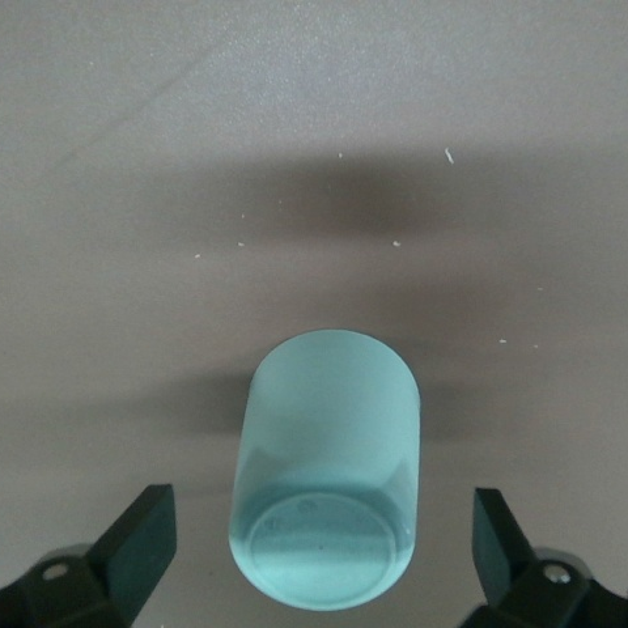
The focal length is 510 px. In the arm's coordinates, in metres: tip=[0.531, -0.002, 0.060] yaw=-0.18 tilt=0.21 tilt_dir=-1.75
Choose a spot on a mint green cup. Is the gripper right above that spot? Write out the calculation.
Mint green cup: at (323, 474)
Where the gripper would land: (329, 500)
Gap right in the image: about 0.000 m
Gap up in the image: about 0.020 m
Image right, in the arm's axes = (cos(yaw), sin(yaw)) = (cos(-0.18), sin(-0.18)) = (0.984, -0.179)
Image up, in the arm's axes = (-sin(yaw), cos(yaw)) = (0.179, 0.984)
Move = gap right * image right + gap up * image up = 0.000 * (0.984, -0.179) + 0.020 * (0.179, 0.984) = (0.004, 0.020) m
Goal = tip + move = (0.531, -0.002) + (0.004, 0.020) = (0.535, 0.018) m
Length of the move = sqrt(0.004^2 + 0.020^2) = 0.02040 m
Lined up (within 0.02 m)? 0.02040 >= 0.02, so no
